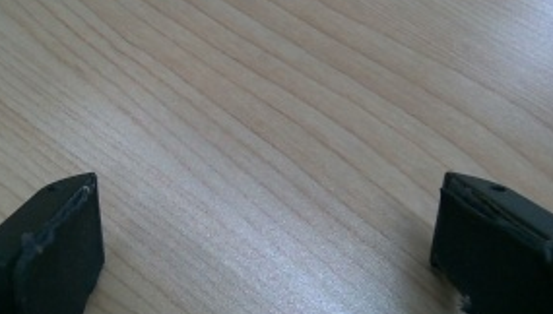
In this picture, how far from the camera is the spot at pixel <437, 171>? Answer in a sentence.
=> Its depth is about 0.118 metres.
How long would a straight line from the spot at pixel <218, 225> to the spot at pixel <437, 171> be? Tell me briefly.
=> Approximately 0.061 metres.
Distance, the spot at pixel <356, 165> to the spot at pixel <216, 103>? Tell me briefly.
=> Close to 0.044 metres.
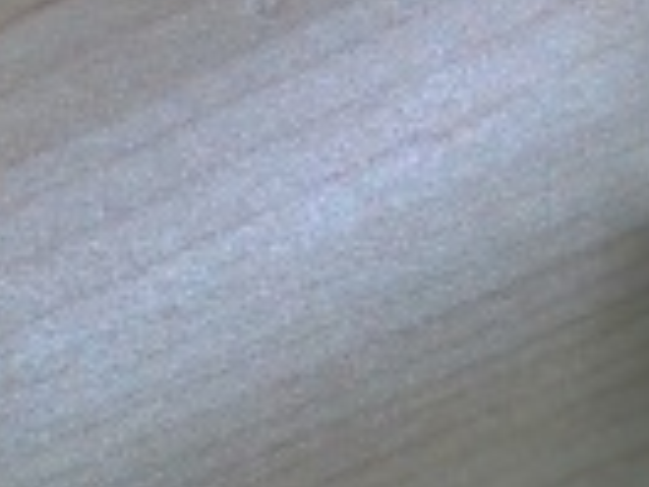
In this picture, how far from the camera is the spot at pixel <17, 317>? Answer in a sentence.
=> Its depth is about 0.101 metres.
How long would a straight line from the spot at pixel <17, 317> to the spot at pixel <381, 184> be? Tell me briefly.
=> Approximately 0.039 metres.
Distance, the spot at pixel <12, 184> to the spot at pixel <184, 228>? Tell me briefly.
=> Close to 0.018 metres.
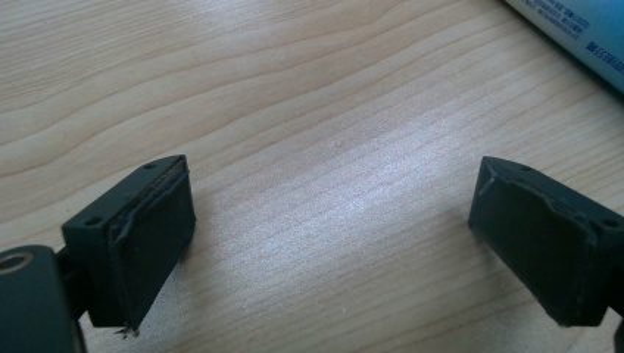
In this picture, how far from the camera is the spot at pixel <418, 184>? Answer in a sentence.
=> Its depth is about 0.111 metres.
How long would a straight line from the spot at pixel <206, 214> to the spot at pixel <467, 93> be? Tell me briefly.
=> Approximately 0.109 metres.
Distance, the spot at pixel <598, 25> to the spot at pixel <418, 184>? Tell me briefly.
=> Close to 0.086 metres.
